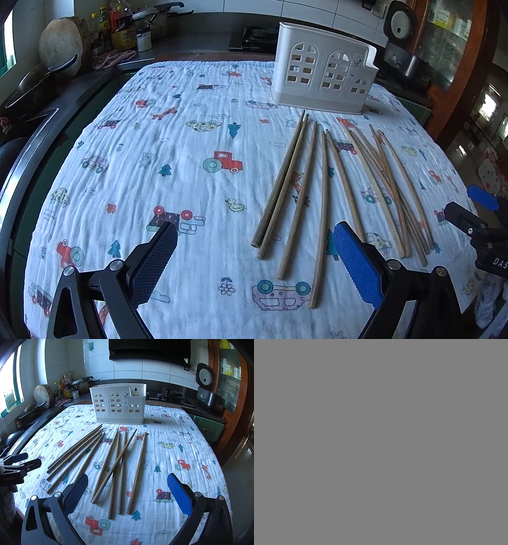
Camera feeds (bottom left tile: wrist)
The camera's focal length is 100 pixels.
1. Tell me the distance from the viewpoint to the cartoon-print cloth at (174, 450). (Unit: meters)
0.251 m
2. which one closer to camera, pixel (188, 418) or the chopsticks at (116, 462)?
the chopsticks at (116, 462)
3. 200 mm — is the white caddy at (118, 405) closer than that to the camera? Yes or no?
no
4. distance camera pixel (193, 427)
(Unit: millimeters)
353 mm
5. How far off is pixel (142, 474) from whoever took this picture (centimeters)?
20.1 cm
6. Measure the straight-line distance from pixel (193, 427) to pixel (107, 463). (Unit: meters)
0.388 m
